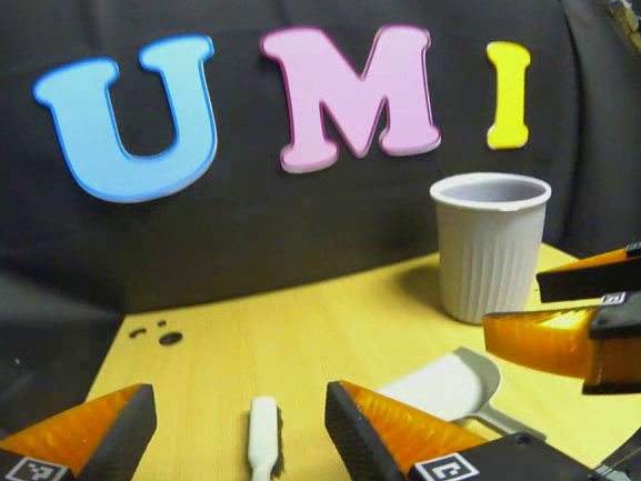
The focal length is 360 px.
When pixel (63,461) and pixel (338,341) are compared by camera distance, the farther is pixel (338,341).
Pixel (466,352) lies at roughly 0.55 meters from the camera.
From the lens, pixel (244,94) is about 0.56 meters away.
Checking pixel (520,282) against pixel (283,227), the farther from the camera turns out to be pixel (283,227).
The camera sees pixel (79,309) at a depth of 0.66 meters.
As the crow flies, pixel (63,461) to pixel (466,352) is 0.60 meters.
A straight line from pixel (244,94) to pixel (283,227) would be 0.30 meters long.
